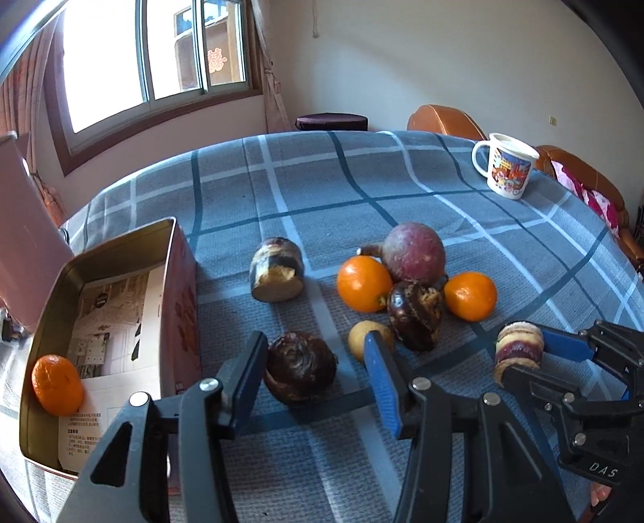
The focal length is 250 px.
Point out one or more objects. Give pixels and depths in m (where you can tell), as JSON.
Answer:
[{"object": "mug", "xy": [509, 165], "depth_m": 0.277}, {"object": "large reddish fruit", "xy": [415, 253], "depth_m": 0.149}, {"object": "open tin", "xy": [42, 330]}, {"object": "small tan fruit", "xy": [364, 334]}, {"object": "plaid tablecloth", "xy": [362, 193], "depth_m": 0.305}, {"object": "dark round water chestnut", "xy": [301, 366]}]

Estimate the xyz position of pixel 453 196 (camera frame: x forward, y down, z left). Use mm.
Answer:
(301, -113, -198)

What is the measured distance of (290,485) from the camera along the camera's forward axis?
90 mm

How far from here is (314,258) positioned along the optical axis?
21.2cm

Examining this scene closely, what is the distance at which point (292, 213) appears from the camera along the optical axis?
10.62 inches

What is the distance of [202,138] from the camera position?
4.234 feet

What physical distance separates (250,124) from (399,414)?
7.314ft

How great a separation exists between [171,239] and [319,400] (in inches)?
5.78

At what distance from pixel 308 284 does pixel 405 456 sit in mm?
139

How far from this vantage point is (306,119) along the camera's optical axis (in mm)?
1723

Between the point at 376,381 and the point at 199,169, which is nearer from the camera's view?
the point at 376,381

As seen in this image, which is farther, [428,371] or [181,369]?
[428,371]

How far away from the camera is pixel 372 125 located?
6.783ft

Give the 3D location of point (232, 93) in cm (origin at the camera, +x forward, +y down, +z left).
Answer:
(141.0, -136.9, 62.3)

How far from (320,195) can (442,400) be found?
0.277 meters

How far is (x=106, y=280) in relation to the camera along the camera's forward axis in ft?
0.624

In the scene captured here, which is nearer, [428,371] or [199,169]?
[428,371]

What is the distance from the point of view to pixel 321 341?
0.124 m
